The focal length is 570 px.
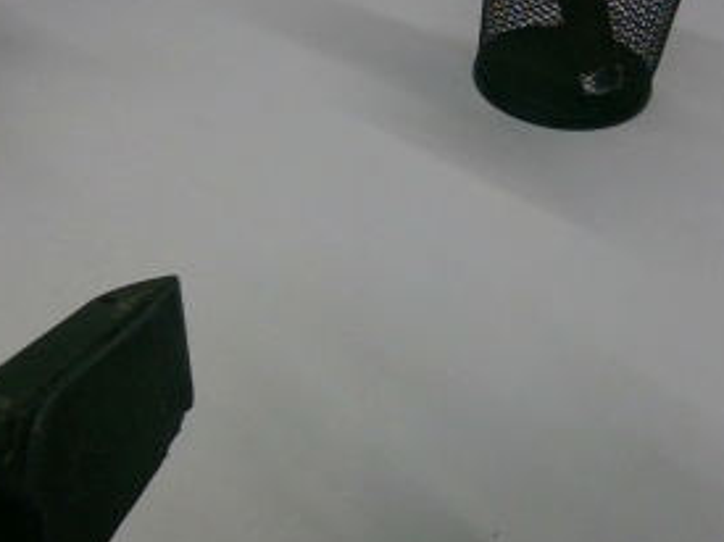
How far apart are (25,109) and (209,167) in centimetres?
10.0

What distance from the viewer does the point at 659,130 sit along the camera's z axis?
9.31 inches

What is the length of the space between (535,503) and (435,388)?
4.1cm

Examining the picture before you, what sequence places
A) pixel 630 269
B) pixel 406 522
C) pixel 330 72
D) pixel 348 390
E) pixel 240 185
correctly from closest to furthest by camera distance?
pixel 406 522
pixel 348 390
pixel 630 269
pixel 240 185
pixel 330 72

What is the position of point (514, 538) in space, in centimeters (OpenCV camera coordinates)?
(3.7, 6.5, 13.6)

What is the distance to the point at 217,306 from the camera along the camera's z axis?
18.9 cm

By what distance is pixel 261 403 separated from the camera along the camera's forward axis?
16.5 centimetres

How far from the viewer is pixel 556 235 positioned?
200 mm

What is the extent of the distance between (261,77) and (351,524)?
0.210 metres

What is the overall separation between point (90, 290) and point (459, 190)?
134 mm

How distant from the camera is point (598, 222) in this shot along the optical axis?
0.665 ft

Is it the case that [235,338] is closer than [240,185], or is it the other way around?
[235,338]

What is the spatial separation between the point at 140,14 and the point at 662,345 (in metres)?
0.313

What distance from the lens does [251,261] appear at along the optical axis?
7.88 inches

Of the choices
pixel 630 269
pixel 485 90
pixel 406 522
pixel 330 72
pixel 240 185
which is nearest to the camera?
pixel 406 522

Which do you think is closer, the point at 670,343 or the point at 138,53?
the point at 670,343

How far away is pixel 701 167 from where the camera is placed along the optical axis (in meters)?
0.220

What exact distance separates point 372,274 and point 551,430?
0.076 metres

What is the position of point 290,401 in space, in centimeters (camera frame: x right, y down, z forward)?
(-2.0, 3.7, 16.5)

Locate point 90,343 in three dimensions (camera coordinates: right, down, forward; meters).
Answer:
(-0.031, 0.008, 0.068)

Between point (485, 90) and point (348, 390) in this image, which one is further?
point (485, 90)

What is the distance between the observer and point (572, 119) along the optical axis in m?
0.236

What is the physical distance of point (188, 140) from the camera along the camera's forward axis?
24.7 cm
